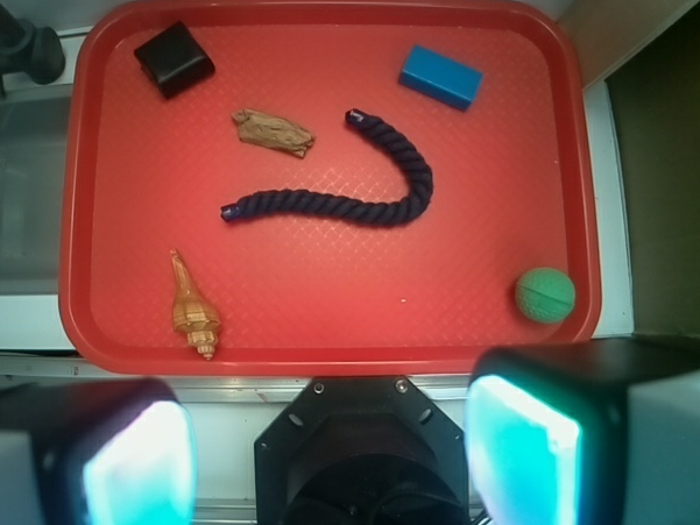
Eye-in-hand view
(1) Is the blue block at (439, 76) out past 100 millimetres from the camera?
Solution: Yes.
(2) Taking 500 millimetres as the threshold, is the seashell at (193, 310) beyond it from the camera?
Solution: No.
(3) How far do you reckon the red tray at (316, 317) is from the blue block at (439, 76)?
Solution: 216 millimetres.
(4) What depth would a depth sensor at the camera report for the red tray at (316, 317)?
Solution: 294 millimetres.
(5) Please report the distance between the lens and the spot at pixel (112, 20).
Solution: 292 millimetres.
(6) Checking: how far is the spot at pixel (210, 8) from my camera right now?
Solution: 300 millimetres.
